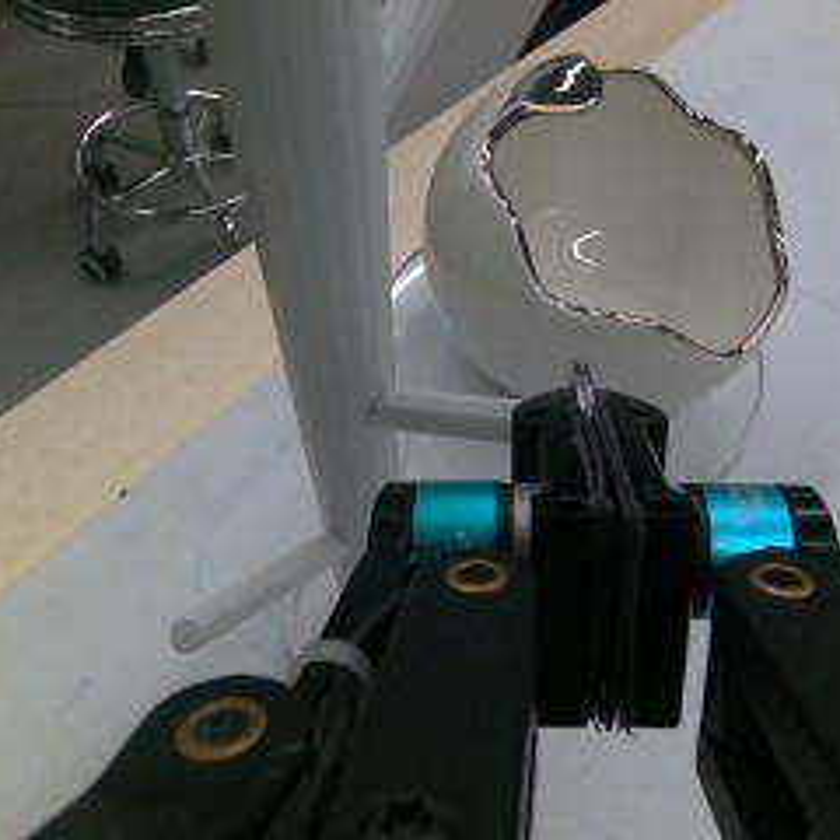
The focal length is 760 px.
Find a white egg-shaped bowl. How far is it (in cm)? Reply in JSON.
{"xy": [631, 246], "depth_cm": 32.0}
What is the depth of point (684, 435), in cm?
30.1
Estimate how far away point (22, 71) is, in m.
1.52
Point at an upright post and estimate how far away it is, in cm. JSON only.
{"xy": [299, 229], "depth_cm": 10.5}
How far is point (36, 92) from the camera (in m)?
1.48
